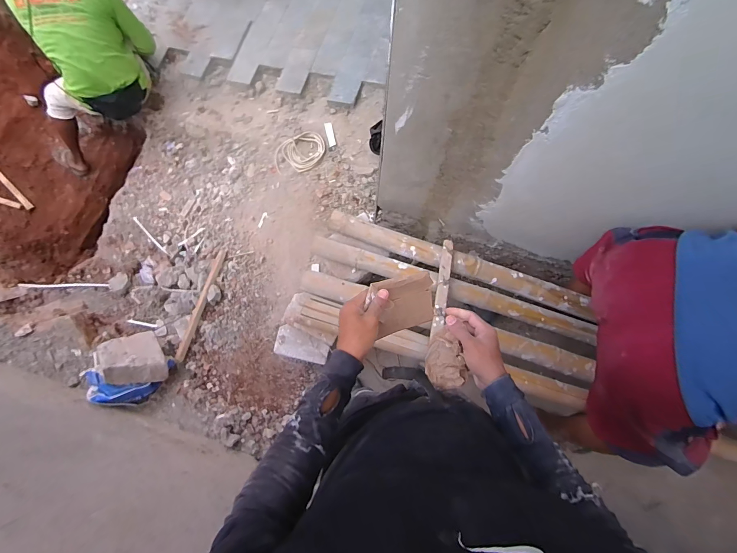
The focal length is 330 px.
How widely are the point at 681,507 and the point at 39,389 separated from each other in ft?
7.948

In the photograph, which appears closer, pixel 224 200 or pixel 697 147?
pixel 697 147

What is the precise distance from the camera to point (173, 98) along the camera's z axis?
2006 mm

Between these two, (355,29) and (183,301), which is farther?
(355,29)

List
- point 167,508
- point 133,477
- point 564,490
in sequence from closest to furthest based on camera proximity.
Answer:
1. point 564,490
2. point 167,508
3. point 133,477

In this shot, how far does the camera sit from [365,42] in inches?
71.80

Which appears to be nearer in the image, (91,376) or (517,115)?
(517,115)

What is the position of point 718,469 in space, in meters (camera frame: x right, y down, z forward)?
(1.291, 0.711, 1.234)

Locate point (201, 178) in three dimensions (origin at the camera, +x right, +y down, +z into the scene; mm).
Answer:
(-966, -566, 1936)

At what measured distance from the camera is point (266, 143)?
1.833 metres

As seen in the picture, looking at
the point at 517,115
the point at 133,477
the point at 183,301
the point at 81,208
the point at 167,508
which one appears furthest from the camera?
the point at 81,208

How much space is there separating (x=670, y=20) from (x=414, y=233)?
40.43 inches

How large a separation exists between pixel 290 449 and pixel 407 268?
32.52 inches

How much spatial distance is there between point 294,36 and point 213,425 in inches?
80.51

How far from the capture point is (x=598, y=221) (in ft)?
3.396

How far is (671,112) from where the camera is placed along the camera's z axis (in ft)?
3.084

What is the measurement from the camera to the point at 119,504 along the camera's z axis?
0.742 m

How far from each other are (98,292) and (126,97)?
1.027 m

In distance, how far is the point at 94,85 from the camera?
5.406ft

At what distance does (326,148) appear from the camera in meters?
1.718

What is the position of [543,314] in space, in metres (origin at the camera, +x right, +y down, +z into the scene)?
(0.591, 0.127, 1.133)

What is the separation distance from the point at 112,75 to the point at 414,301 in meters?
2.015

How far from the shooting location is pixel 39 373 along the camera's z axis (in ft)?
4.452
